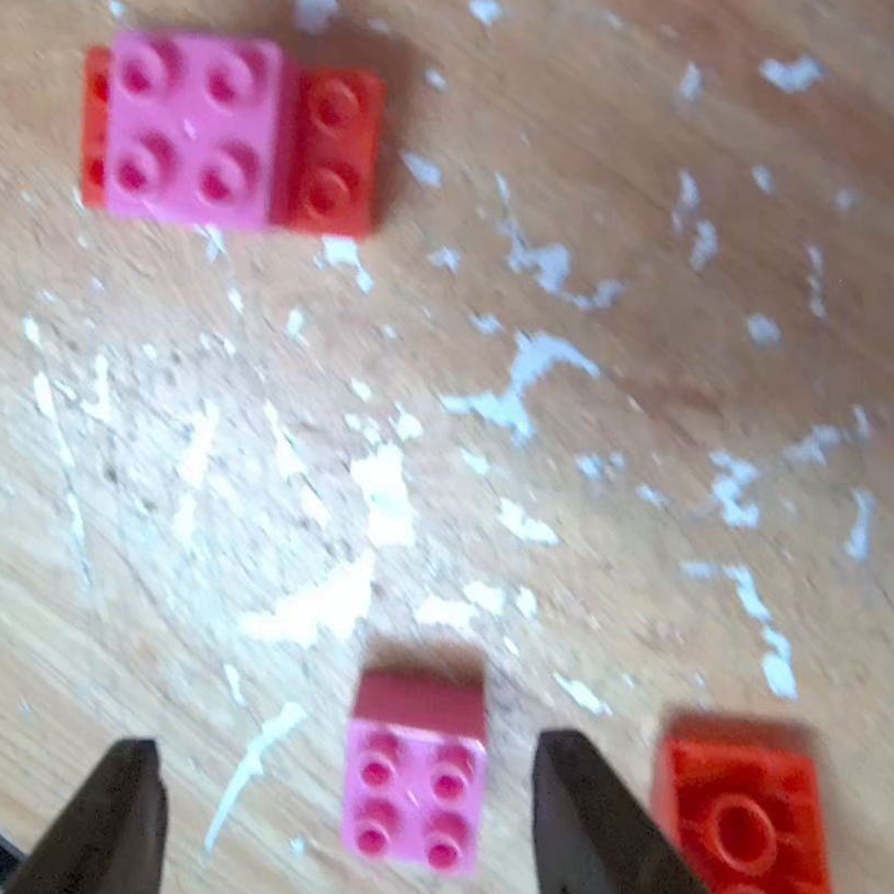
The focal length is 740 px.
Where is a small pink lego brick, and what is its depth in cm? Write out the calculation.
Position in the image: (417, 729)
Opposite edges: (347, 766), (484, 781)
Apparent size = sqrt((484 - 347)^2 + (781 - 766)^2) = 138 px
Physical size ≈ 3.1 cm
Depth = focal length * physical size / apparent size = 740 * 3.1 / 138 = 16.6 cm
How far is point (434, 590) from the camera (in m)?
0.185
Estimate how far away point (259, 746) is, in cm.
19.9
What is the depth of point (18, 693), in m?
0.209
